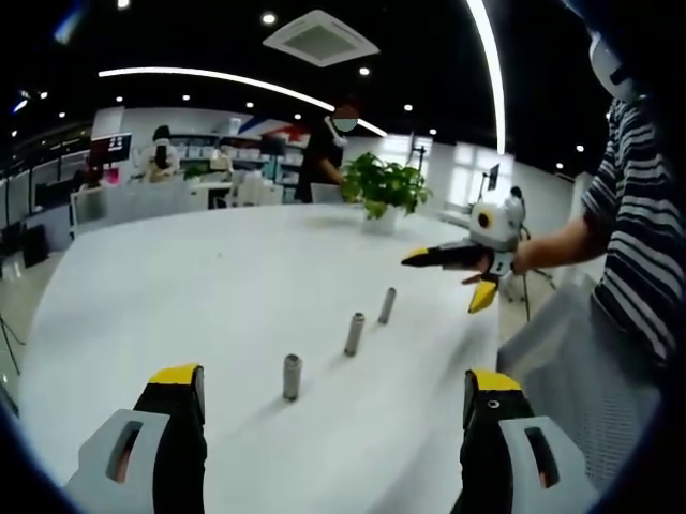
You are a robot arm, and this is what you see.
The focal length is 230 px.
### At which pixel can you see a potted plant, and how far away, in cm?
(385,187), 85.0 cm

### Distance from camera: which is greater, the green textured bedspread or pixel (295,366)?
not in frame

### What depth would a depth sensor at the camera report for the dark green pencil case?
dark green pencil case not visible

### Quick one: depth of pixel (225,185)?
253.1 cm

